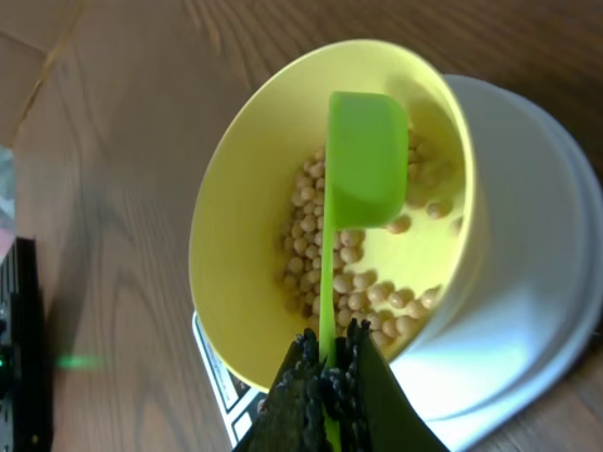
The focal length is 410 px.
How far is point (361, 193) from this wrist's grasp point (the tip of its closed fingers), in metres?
0.050

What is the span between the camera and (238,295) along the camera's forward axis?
17.0cm

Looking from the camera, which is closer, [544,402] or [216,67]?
[544,402]

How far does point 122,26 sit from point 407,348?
61.3 centimetres

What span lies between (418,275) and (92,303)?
1.229 feet

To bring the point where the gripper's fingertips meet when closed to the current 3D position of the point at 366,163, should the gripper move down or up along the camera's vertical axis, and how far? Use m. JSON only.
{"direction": "up", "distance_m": 0.052}

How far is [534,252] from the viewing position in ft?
0.409

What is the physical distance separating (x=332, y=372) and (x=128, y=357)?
314 millimetres

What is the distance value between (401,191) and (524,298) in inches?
2.06

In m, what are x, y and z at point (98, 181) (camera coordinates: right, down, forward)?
(-0.234, -0.052, 0.480)

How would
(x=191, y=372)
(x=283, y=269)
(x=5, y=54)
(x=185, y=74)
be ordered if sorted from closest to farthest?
(x=283, y=269) < (x=191, y=372) < (x=185, y=74) < (x=5, y=54)

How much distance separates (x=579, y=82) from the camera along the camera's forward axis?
0.163 meters

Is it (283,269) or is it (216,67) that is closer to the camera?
(283,269)

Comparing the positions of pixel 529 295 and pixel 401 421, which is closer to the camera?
pixel 401 421

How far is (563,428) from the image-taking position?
0.460 ft

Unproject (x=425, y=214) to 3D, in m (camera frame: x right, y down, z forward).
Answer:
(0.045, -0.004, 0.145)

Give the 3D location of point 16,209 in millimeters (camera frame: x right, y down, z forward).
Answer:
(-468, -28, 687)

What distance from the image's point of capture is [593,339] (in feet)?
0.459

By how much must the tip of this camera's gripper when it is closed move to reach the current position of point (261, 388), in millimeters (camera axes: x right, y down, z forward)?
(-16, 15, 30)

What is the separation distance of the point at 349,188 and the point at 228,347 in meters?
0.073

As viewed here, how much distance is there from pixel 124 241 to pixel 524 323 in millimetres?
365

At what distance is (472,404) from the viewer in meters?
0.131

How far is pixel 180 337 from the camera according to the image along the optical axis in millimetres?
304

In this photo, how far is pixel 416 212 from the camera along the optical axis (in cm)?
14.8

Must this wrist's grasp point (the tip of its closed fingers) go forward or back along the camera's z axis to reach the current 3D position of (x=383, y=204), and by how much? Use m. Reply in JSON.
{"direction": "forward", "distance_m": 0.023}

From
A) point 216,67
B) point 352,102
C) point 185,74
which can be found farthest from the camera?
point 185,74

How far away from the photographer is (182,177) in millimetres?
356
